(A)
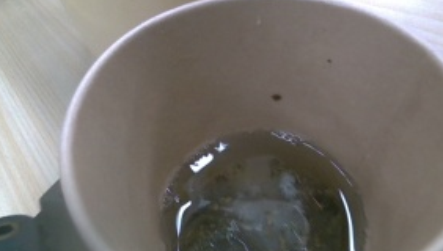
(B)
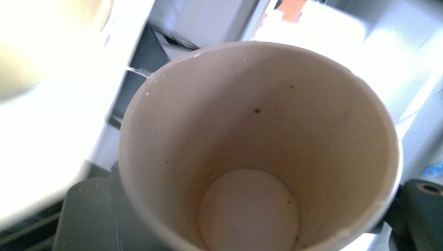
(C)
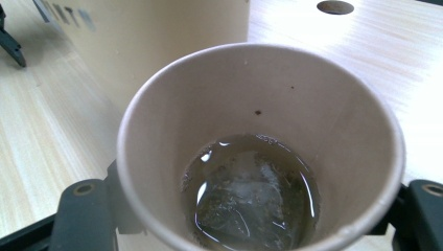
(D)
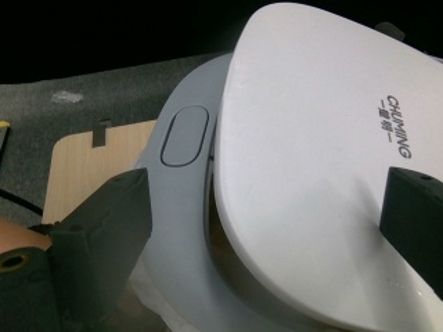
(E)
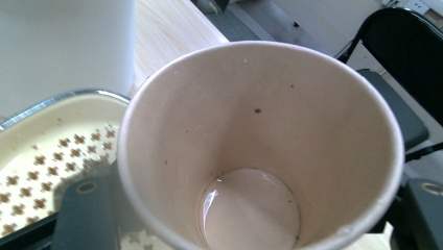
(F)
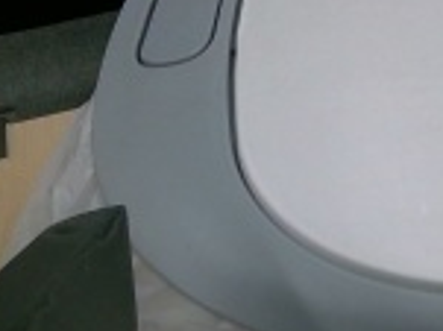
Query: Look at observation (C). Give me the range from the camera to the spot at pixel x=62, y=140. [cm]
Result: It's 19.3 cm away.
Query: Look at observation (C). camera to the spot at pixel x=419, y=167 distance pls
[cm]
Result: It's about 15.5 cm away.
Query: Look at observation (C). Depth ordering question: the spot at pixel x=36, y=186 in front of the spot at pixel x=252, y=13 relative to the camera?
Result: yep
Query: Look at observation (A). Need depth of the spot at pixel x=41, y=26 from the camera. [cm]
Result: 23.9 cm from the camera.
